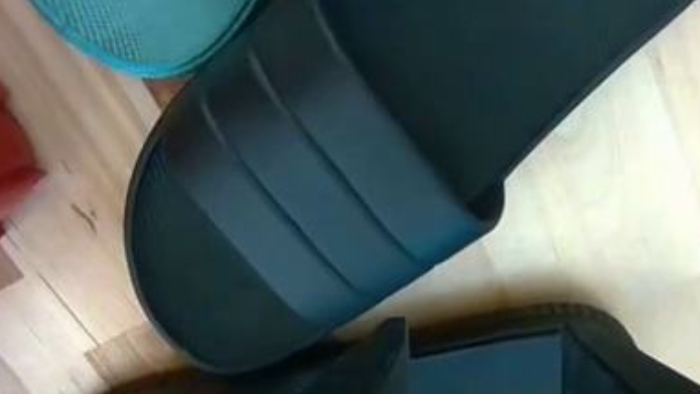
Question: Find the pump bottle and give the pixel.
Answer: I can't answer that: there isn't a pump bottle in the photo.

Question: How far is the black slide @ <479, 382> to the surface at <466, 299>? No need to be exact.
Answer: 4 cm.

Question: the depth at the surface at <125, 6>? No need to be exact.
Answer: 22 cm.

Question: Is the surface at <609, 136> or is the surface at <283, 160> the farther one from the camera?
Answer: The surface at <609, 136>.

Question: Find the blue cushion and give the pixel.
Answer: This image doesn't seem to have a blue cushion in it.

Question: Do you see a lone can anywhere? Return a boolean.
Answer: False

